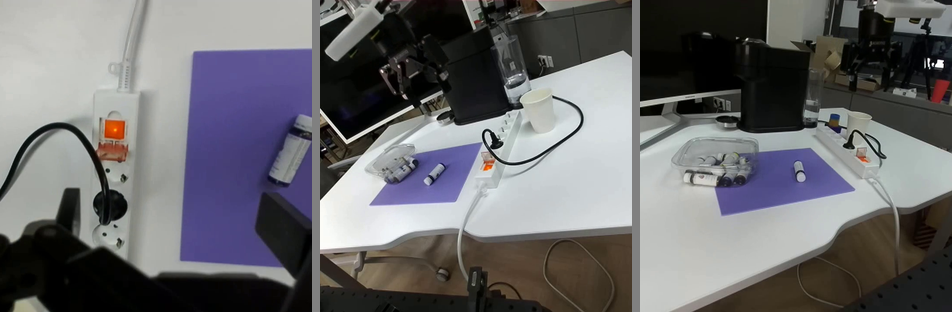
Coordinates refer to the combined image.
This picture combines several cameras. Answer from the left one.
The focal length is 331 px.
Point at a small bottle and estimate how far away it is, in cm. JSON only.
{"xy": [290, 156], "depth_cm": 35.5}
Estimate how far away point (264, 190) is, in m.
0.391
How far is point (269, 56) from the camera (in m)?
0.348
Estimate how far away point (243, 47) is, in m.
0.349
